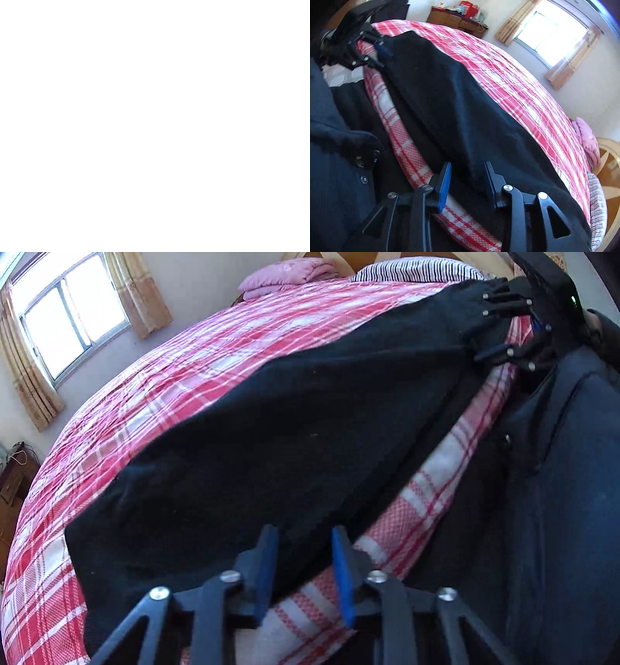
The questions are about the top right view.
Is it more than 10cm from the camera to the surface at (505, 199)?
no
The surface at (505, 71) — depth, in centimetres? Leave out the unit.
47.5
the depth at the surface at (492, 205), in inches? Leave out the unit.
2.5
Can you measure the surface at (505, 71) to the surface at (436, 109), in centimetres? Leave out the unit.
46.7
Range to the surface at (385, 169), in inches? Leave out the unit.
4.5
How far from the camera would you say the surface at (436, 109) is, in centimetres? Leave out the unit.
15.3
